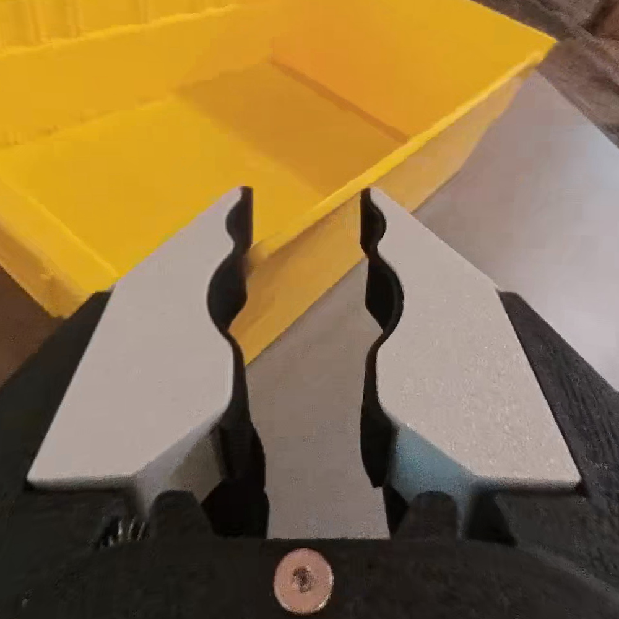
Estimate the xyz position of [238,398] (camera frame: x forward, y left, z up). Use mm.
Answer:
(77, 11, -12)

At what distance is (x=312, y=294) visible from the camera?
0.718ft

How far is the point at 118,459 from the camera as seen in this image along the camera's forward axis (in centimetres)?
7.0

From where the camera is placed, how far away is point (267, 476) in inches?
7.69

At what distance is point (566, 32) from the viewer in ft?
9.430

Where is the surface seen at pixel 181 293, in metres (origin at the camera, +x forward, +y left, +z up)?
(0.095, 0.024, 0.004)

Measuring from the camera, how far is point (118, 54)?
10.87 inches

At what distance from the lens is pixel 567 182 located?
15.06 inches

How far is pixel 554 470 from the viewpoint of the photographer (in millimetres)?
68

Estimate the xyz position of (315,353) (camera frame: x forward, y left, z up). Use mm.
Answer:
(232, -3, -17)

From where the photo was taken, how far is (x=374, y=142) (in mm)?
346

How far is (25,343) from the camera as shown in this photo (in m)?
0.203
